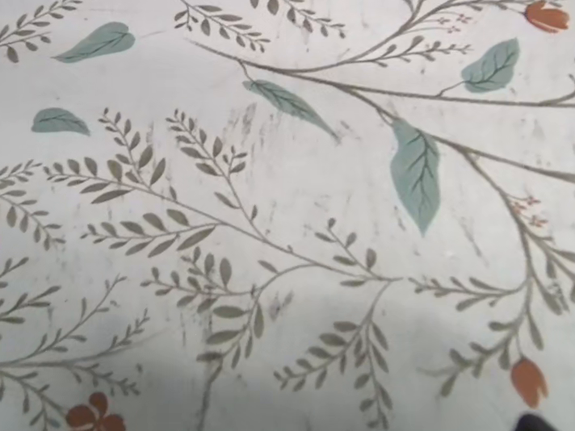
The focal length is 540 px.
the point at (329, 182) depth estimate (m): 0.174
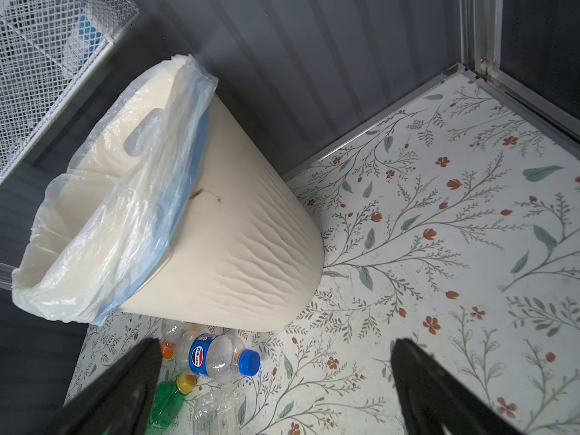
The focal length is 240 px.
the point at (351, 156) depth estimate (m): 0.462
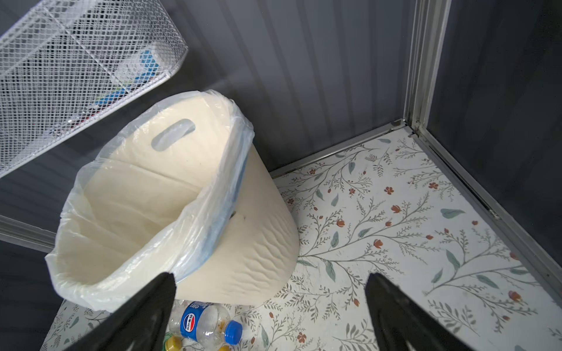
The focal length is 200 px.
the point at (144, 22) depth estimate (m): 0.252
